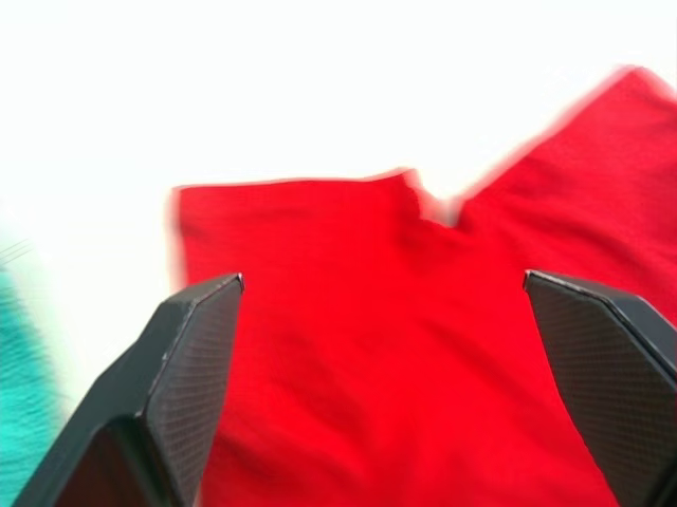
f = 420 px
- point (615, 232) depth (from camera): 8.0 inches
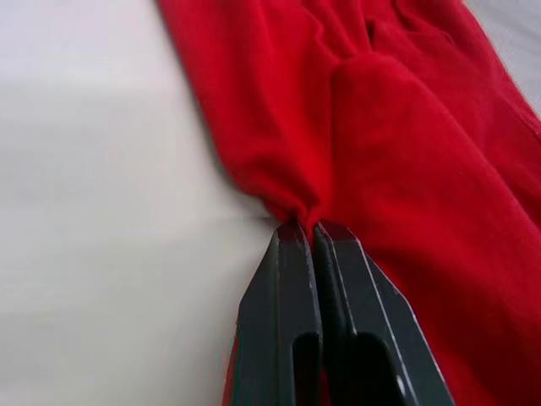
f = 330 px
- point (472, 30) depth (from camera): 6.4 inches
